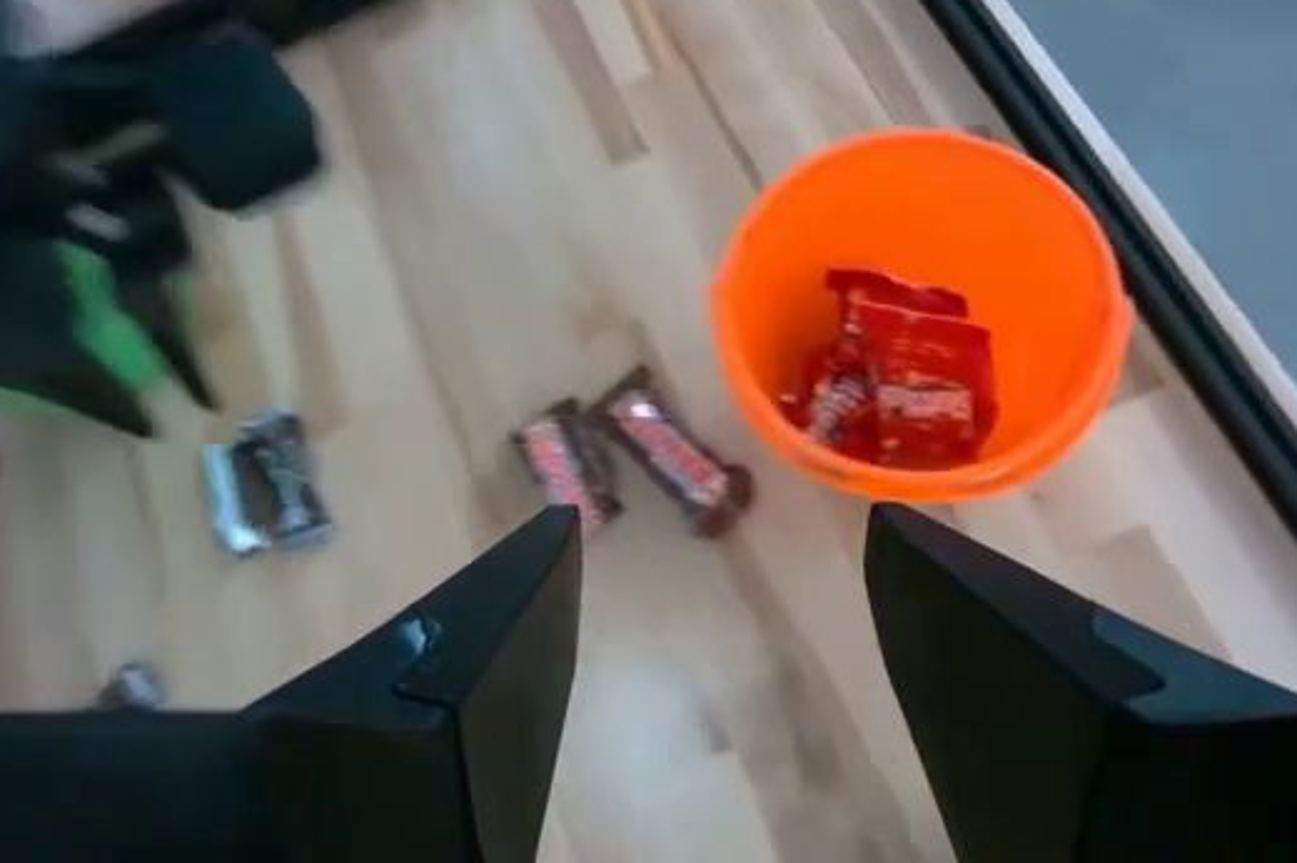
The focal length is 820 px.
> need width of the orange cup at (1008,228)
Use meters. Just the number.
0.148
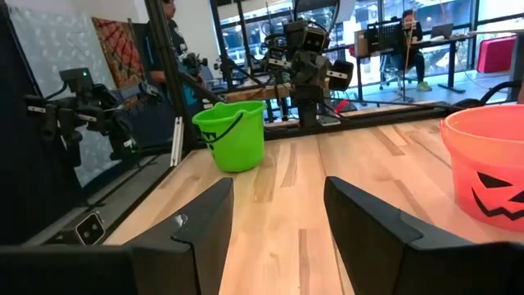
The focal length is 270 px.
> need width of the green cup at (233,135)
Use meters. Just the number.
0.132
